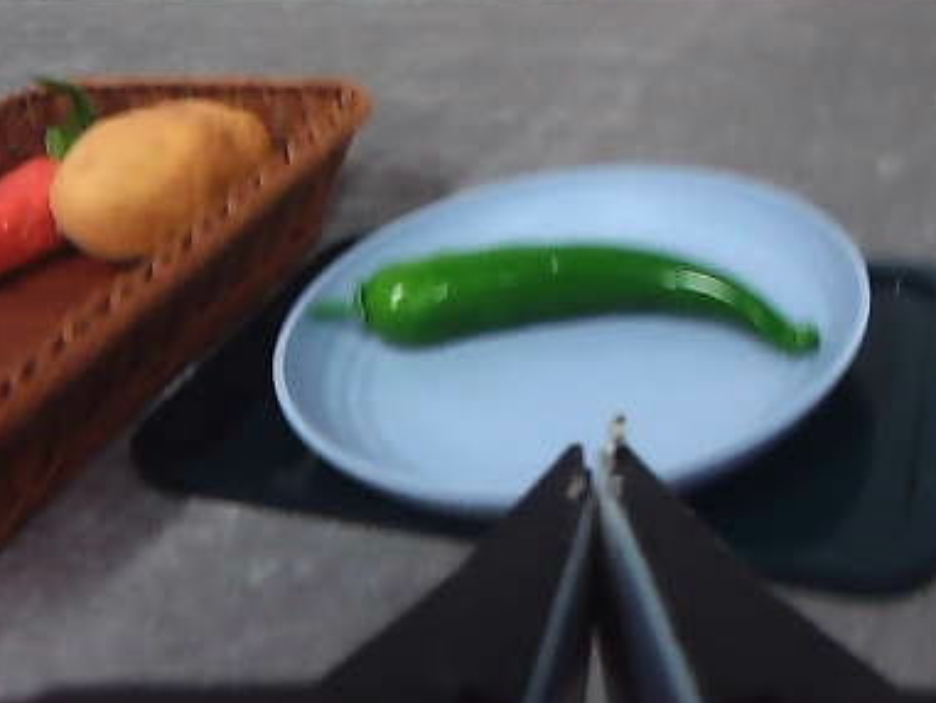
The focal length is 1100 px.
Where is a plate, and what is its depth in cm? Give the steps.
Location: (455, 424)
Edges: (273, 377), (869, 293)
Span in the image = √((869 - 273)² + (377 - 293)²) = 602 px
True span ≈ 19.3 cm
Depth = focal length · true span / span in the image = 1100 · 19.3 / 602 = 35.3 cm
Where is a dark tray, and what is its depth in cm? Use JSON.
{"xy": [853, 502], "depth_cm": 31.7}
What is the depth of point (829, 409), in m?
0.356
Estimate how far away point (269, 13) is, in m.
0.850
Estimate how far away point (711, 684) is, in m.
0.079
